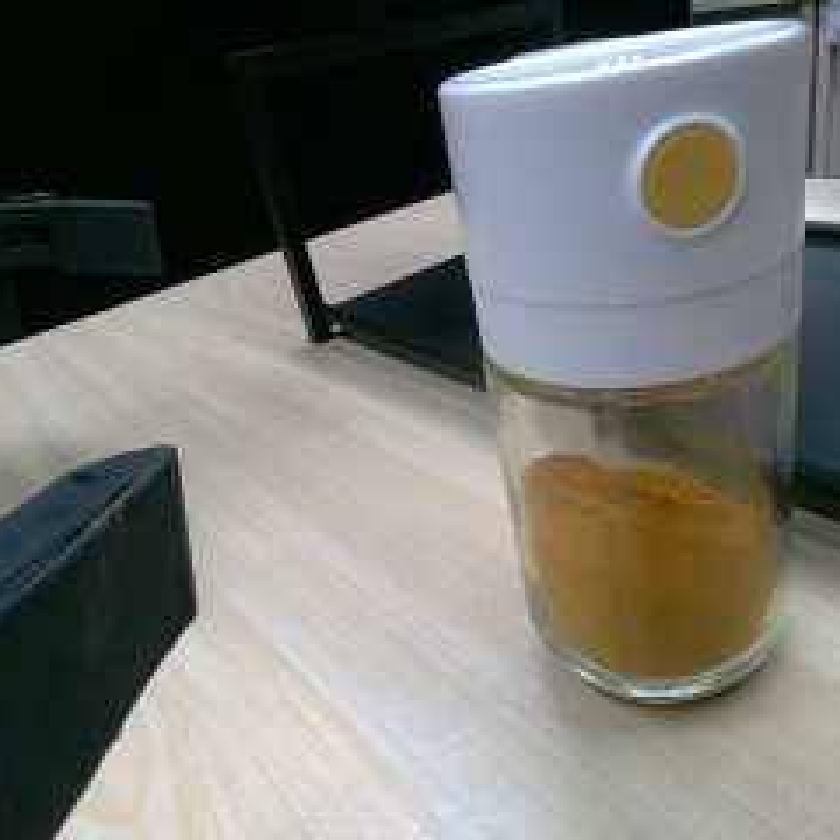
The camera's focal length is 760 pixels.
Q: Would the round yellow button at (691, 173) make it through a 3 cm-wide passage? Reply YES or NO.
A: YES
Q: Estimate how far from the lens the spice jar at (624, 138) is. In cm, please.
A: 10.5 cm
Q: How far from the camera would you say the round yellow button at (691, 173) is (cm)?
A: 10.7 cm
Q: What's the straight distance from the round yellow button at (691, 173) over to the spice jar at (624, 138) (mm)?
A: 11 mm
